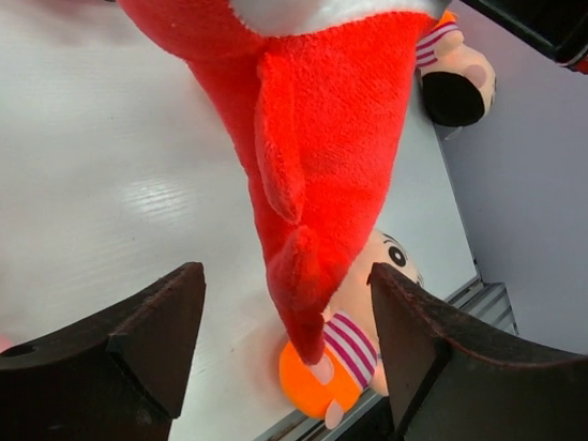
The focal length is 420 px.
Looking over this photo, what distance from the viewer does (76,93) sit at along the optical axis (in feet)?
1.022

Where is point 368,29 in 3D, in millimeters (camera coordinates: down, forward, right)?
(-53, 116, 21)

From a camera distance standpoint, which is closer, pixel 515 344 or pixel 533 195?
pixel 515 344

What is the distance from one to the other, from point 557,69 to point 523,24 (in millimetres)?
489

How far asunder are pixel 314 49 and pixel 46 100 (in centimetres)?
26.2

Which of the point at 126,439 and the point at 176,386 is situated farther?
the point at 176,386

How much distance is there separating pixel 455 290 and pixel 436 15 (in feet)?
1.685

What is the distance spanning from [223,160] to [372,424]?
12.17 inches

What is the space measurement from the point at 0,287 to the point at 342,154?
248 millimetres

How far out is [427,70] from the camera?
0.568m

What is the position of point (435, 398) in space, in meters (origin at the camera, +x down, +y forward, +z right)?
(0.034, 0.079, 0.027)

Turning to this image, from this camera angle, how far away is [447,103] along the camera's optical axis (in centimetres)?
57.3

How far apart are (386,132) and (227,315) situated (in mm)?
265

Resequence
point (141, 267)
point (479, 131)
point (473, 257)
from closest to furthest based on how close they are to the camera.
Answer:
point (141, 267) → point (479, 131) → point (473, 257)

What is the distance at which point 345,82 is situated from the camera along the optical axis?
0.391ft

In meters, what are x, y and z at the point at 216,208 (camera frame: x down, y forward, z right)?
(-0.011, 0.369, -0.067)

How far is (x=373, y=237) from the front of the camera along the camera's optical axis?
380mm

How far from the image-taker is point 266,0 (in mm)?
92

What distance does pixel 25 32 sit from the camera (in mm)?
297

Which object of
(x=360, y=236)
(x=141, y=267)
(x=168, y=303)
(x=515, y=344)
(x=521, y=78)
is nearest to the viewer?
(x=515, y=344)

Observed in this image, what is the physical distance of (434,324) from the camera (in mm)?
87

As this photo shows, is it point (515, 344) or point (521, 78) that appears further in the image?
point (521, 78)

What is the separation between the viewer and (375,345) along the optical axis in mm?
361
